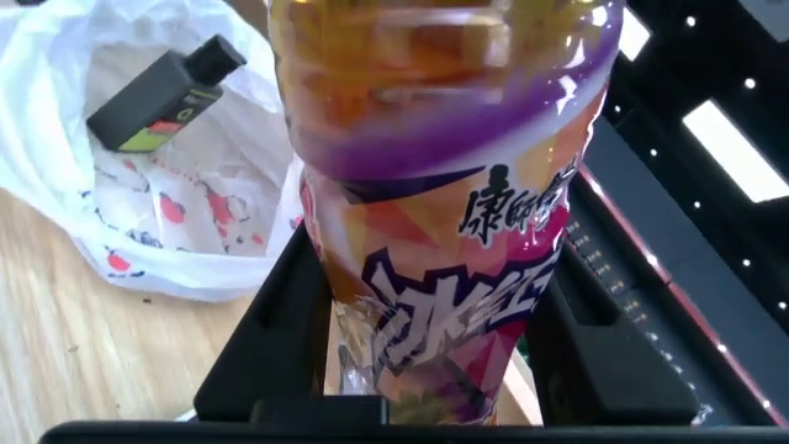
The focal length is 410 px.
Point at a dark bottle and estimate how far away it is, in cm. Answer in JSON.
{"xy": [174, 90], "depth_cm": 31.3}
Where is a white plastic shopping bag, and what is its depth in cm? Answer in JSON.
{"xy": [176, 216], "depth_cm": 33.8}
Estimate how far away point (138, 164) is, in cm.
34.0
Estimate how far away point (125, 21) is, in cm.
32.7
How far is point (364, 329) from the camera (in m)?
0.09
